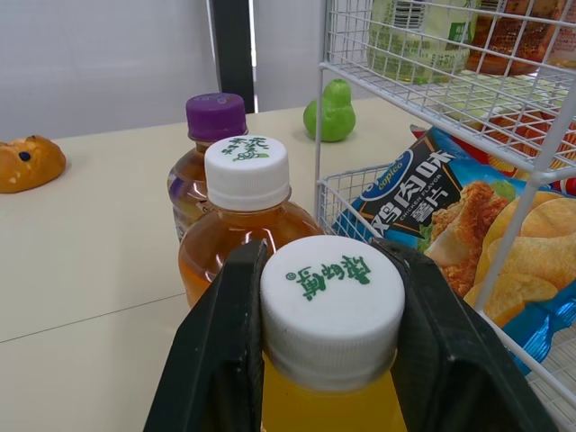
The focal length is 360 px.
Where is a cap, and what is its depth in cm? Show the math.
Location: (333, 292)
Opposite edges: (332, 236), (332, 391)
Size in pixels = 391 - 236 = 155 px
Actual size ≈ 3.4 cm
Depth = focal length × actual size / size in pixels = 360 × 3.4 / 155 = 7.9 cm
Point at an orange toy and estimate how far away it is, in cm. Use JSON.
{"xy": [32, 161], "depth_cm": 40.9}
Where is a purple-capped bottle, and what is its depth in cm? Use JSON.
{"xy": [214, 114], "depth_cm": 17.1}
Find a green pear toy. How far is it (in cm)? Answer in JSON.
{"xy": [338, 117], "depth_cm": 49.8}
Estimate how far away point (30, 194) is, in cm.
40.4
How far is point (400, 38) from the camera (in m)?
0.20
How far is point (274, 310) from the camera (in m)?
0.07
